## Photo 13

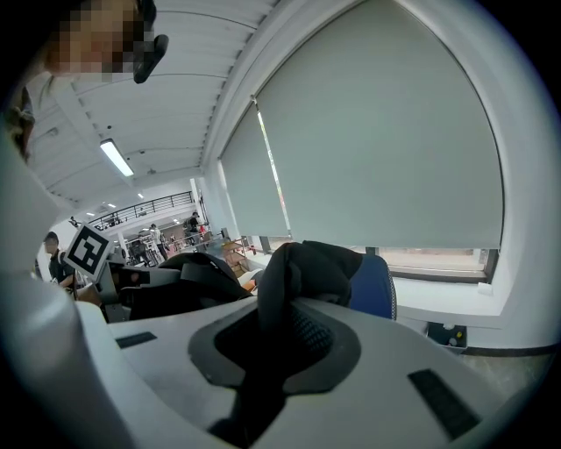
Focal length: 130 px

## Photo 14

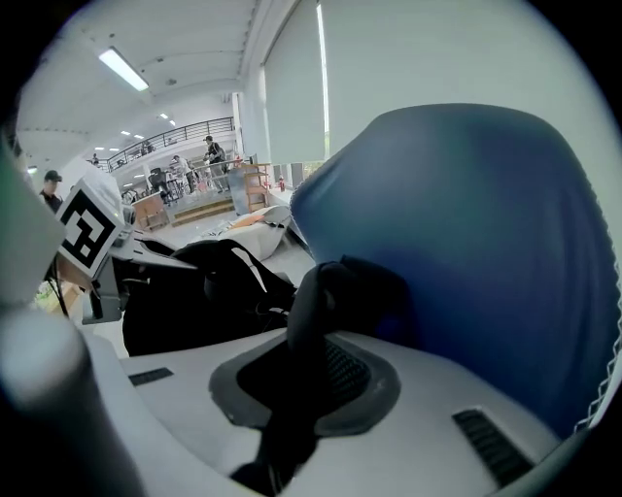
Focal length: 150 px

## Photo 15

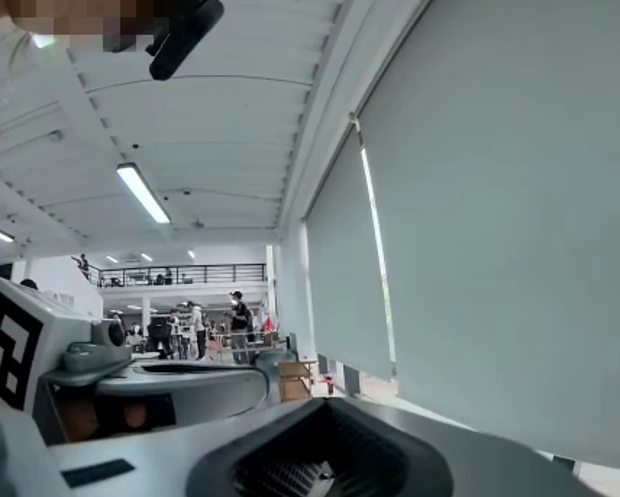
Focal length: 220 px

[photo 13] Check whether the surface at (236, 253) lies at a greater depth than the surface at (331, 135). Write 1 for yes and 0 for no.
1

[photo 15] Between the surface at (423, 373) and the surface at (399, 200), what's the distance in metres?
Just about 0.84 m.

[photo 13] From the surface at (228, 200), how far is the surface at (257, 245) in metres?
That's roughly 1.21 m.

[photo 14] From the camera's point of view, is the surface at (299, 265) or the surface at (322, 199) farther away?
The surface at (299, 265) is farther.

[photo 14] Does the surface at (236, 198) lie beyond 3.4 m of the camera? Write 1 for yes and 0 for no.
0

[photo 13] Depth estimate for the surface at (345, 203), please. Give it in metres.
About 0.92 m from the camera.

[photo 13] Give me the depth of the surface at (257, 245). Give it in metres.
It's 2.52 m away.

